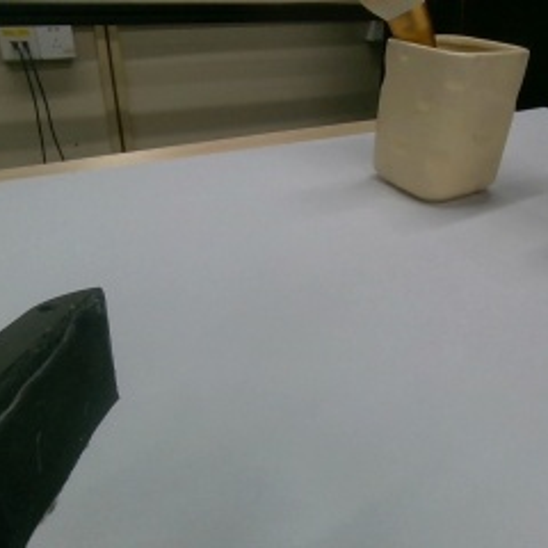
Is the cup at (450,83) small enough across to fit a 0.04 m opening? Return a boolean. false
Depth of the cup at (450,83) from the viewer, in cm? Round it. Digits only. 33
